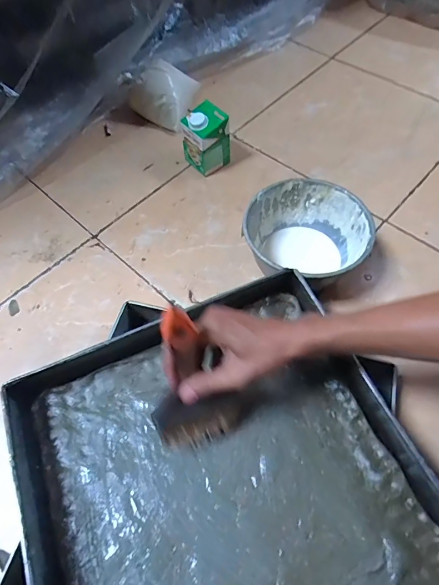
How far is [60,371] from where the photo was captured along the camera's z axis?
0.501 meters

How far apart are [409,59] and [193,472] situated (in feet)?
3.703

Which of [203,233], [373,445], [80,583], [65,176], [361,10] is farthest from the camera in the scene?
[361,10]

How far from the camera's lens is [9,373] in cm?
58.9

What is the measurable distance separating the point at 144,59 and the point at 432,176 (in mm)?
735

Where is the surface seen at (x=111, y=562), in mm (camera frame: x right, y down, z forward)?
(-119, 297, 406)

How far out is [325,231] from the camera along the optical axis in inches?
26.42

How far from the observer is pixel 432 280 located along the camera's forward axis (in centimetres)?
63.5

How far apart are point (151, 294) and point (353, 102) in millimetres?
676

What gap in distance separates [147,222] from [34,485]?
0.485 metres

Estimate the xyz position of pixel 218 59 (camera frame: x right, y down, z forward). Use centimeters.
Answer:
(-0.2, -62.6, 99.2)

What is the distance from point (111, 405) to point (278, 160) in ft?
2.038

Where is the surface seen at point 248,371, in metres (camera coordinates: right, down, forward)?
(0.029, 0.077, 0.364)

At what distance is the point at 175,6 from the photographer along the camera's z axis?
0.930 meters

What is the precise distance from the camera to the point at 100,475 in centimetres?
45.0

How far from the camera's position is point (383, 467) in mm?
438

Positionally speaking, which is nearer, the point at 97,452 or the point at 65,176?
the point at 97,452

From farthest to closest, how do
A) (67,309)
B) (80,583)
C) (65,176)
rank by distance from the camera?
(65,176) > (67,309) > (80,583)

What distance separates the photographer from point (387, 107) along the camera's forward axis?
885mm

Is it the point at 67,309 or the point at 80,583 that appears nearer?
the point at 80,583

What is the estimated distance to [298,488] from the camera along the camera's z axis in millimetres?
436

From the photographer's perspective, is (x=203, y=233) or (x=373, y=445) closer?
(x=373, y=445)

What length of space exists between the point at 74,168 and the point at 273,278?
58.1 centimetres
